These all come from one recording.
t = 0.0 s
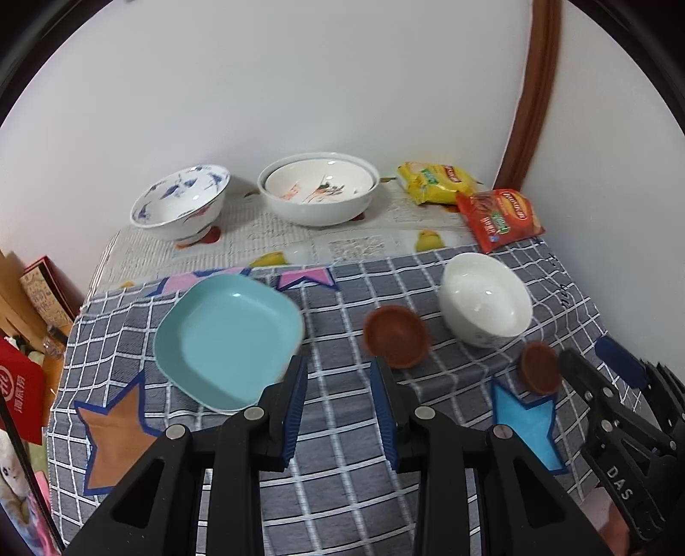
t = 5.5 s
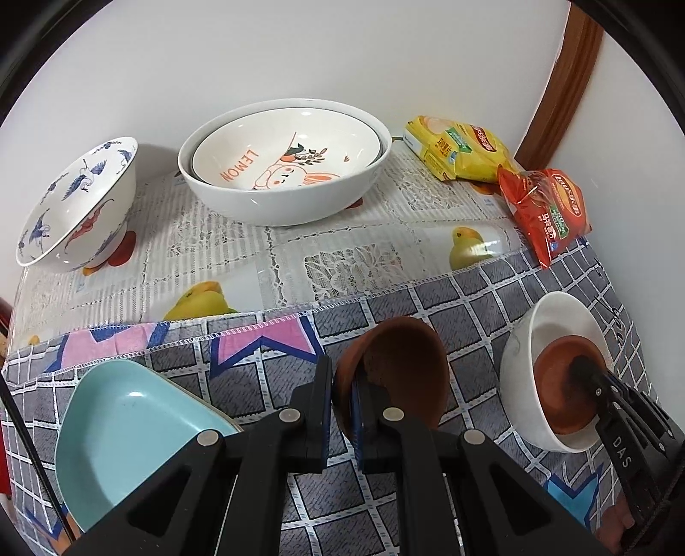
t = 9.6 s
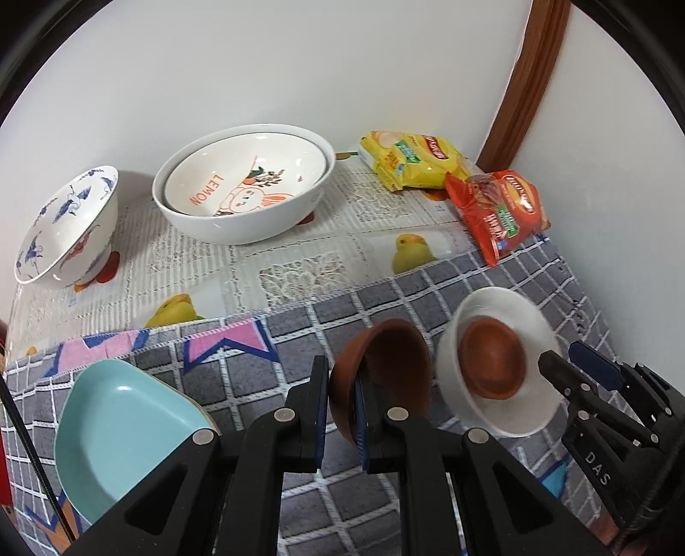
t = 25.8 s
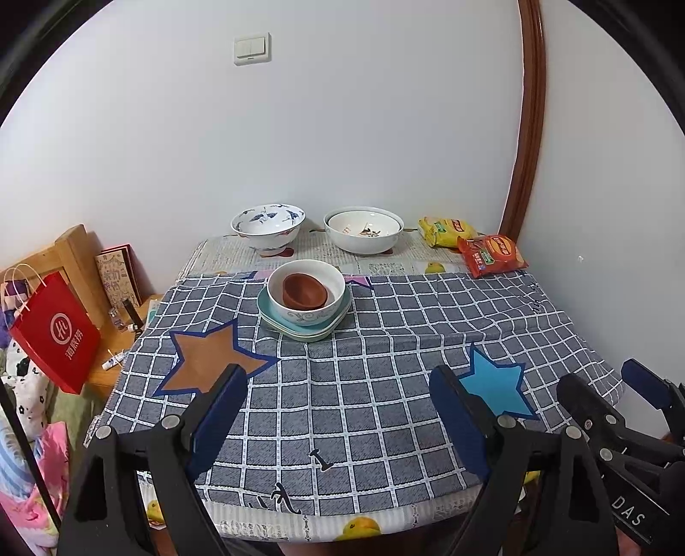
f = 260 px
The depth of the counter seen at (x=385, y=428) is 0.303 metres.
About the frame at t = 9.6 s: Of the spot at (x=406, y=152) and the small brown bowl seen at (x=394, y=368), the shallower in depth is the small brown bowl seen at (x=394, y=368).
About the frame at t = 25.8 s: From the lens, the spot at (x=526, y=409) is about 0.302 metres away.
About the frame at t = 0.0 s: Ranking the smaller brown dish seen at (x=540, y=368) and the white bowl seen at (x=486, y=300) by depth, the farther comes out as the white bowl.
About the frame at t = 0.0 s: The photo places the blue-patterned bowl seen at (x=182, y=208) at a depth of 0.411 metres.
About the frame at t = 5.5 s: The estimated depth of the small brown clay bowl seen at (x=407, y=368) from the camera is 0.129 metres.
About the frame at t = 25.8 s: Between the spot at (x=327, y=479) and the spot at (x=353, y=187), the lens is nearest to the spot at (x=327, y=479).
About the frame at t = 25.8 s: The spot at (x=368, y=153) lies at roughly 0.621 metres from the camera.
